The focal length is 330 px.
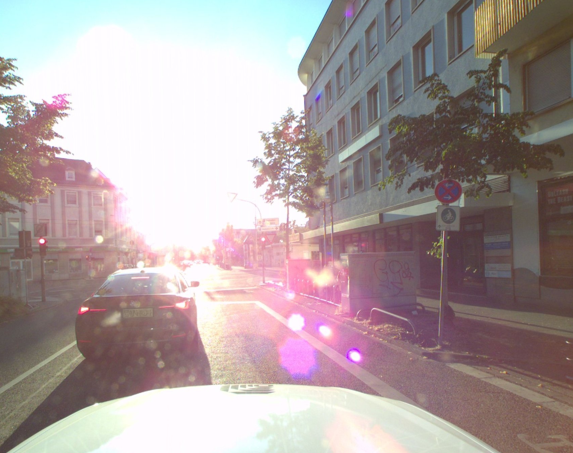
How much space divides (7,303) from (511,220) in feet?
51.2

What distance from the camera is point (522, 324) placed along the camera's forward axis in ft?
24.0

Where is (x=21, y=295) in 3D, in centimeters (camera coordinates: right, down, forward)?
(-1023, 260, 1112)

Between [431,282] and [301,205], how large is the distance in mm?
6541

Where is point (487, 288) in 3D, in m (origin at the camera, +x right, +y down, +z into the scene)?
(6.14, 1.98, 11.05)

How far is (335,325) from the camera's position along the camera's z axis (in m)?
7.76

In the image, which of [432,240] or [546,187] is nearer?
[546,187]

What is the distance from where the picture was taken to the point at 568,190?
9.13 m

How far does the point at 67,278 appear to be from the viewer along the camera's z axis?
114ft

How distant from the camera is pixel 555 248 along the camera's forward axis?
9.32m

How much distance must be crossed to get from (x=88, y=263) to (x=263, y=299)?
108ft

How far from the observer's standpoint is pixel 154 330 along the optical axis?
14.1 feet

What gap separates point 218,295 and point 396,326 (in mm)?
9658

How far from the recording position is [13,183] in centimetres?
889

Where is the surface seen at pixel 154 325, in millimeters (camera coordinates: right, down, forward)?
(-1904, 1391, 4341)

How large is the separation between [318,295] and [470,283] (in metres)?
6.58

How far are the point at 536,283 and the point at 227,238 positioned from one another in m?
51.0

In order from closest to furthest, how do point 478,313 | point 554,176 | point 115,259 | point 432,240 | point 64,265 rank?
point 478,313 → point 554,176 → point 432,240 → point 64,265 → point 115,259

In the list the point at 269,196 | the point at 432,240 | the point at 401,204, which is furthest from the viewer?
the point at 269,196

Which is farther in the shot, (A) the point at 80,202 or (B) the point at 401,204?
(A) the point at 80,202

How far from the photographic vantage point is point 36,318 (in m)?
9.19

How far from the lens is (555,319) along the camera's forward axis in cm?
766

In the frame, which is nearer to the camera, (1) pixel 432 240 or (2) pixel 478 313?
(2) pixel 478 313
